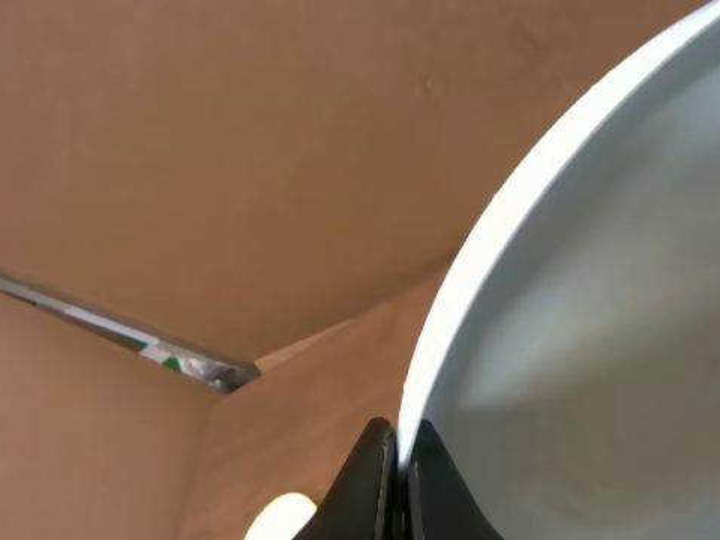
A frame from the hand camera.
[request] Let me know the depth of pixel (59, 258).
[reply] Roughly 74 cm.
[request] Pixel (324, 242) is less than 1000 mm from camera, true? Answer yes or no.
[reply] yes
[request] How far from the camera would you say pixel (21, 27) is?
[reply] Pixel (21, 27) sits about 47 cm away.
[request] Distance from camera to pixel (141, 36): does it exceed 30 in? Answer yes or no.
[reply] no
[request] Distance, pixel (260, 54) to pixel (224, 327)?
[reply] That's roughly 52 cm.
